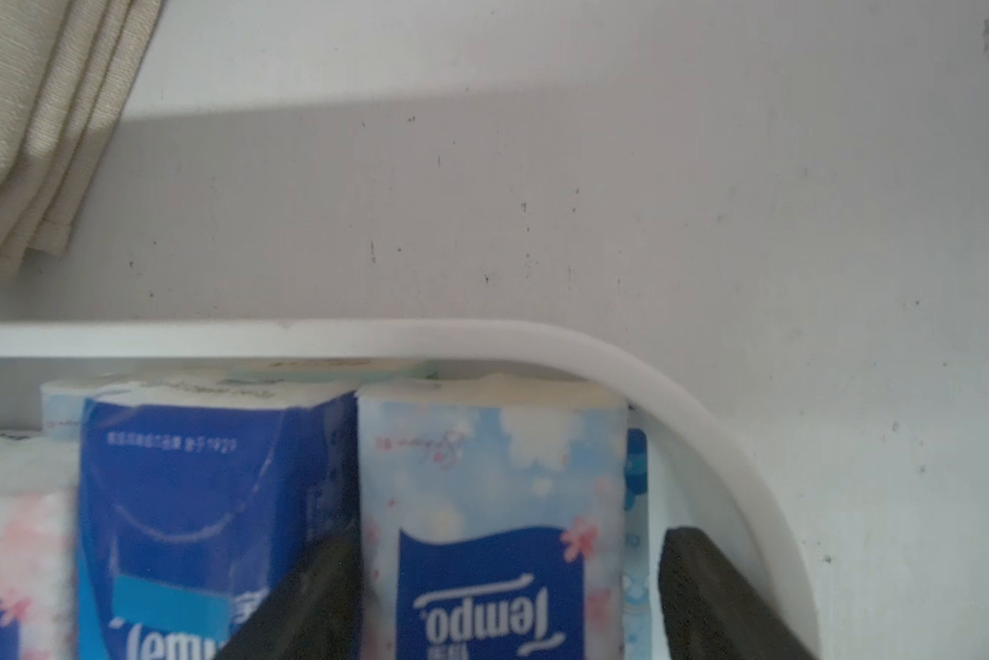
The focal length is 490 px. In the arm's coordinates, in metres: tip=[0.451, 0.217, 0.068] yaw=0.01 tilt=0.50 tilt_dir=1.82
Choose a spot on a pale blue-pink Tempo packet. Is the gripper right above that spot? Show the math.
Pale blue-pink Tempo packet: at (492, 480)
Where the gripper would land: (491, 548)
Offset right in the image ≈ 0.001 m
Offset up in the image ≈ 0.021 m
Image right, in the arm's axes = (cos(yaw), sin(yaw)) = (cos(0.01), sin(0.01)) = (1.000, 0.010)
Image up, in the arm's axes = (-sin(yaw), cos(yaw)) = (-0.010, 1.000)
Move = offset right × image right + offset up × image up = 0.001 × (1.000, 0.010) + 0.021 × (-0.010, 1.000) = (0.001, 0.021) m
New position = tip + move = (0.451, 0.217) + (0.001, 0.021) = (0.452, 0.238) m
Distance to move = √(0.001² + 0.021²) = 0.021 m
Lined up (within 0.02 m)? 0.021 ≥ 0.02, so no
